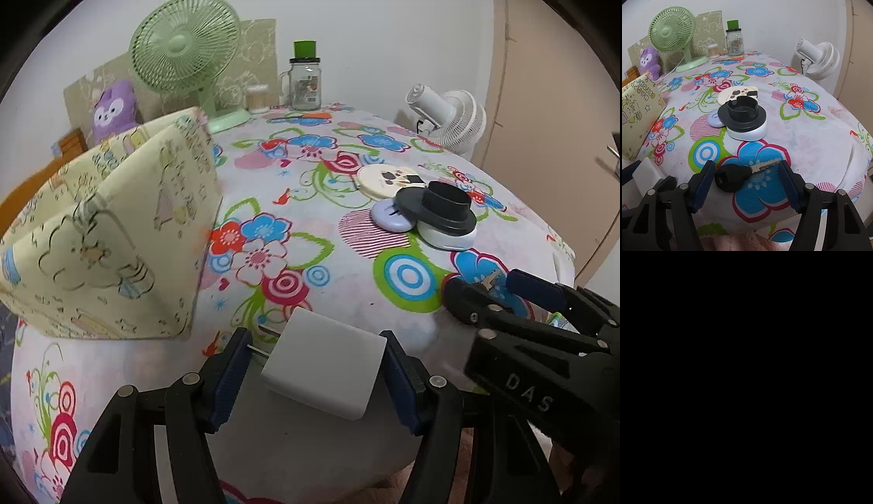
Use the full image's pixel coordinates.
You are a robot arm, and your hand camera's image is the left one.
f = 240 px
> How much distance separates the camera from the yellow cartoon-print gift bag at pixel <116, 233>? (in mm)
Somewhere near 64mm.
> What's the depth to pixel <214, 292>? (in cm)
Estimated at 15cm.
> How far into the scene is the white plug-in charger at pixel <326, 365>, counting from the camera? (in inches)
Somewhere near 4in.
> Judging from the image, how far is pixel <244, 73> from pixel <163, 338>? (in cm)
About 65cm apart.
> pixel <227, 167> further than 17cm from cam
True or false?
True
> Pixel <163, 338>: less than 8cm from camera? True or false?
False
